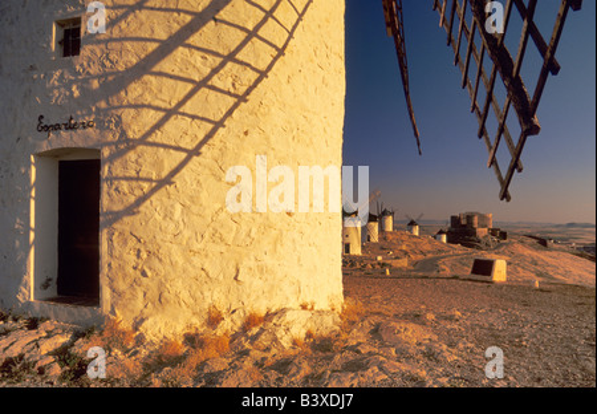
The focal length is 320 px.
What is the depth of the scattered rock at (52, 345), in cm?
364.6
